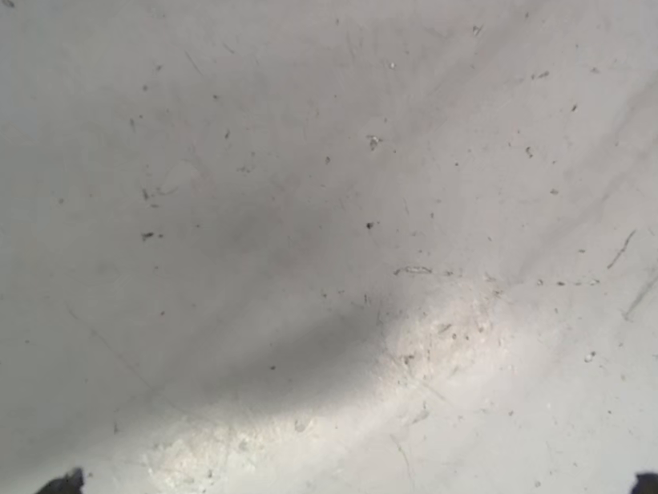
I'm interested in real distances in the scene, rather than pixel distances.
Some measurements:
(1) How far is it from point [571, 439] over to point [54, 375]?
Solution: ~142 millimeters
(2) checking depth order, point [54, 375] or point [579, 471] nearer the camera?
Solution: point [54, 375]
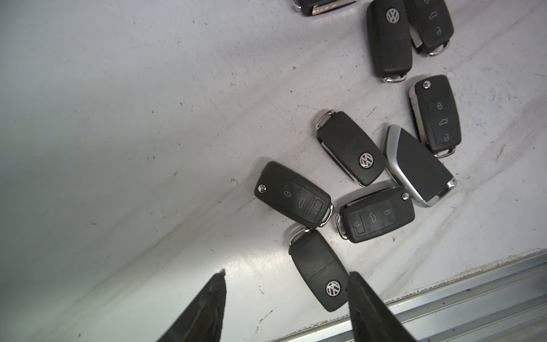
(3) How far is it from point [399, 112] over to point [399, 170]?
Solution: ~53 millimeters
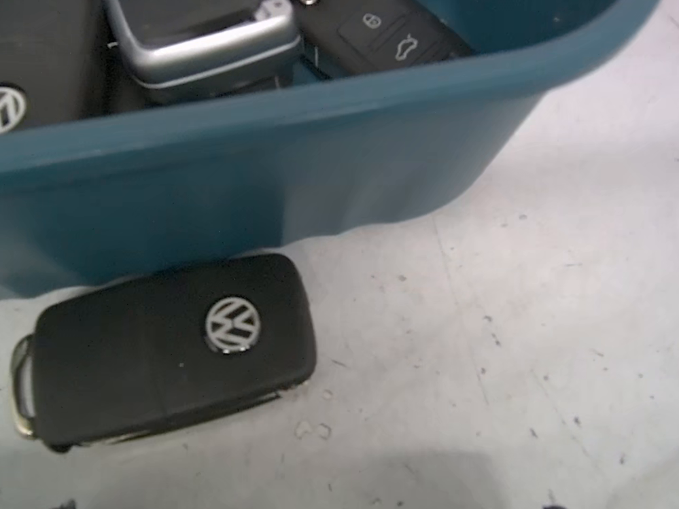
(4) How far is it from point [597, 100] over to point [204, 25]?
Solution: ~124 millimeters
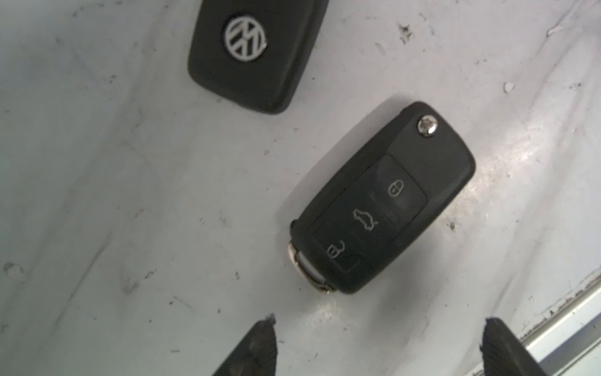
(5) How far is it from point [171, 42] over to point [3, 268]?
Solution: ~92 millimeters
